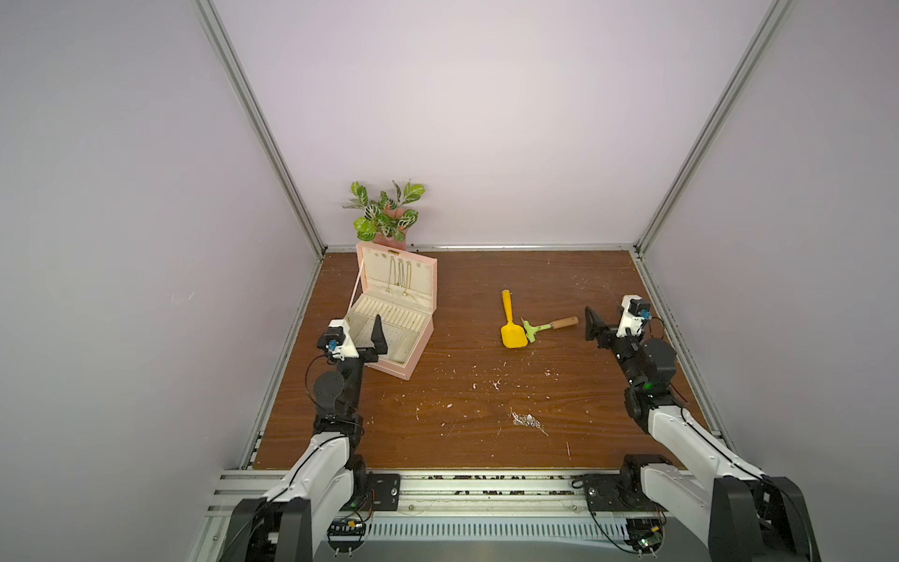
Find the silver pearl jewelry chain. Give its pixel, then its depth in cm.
(528, 419), 85.2 cm
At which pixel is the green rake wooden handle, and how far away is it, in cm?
(531, 330), 101.5 cm
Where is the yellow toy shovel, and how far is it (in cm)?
(513, 335), 99.8 cm
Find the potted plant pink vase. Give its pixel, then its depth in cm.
(384, 221), 90.6 cm
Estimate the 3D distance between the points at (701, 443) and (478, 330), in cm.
60.5
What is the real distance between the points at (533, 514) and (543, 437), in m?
0.161
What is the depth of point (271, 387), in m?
0.966
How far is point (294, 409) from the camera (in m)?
0.878
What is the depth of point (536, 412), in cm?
86.7
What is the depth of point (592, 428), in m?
0.839
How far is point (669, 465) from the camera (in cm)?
64.3
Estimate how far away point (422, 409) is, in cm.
86.9
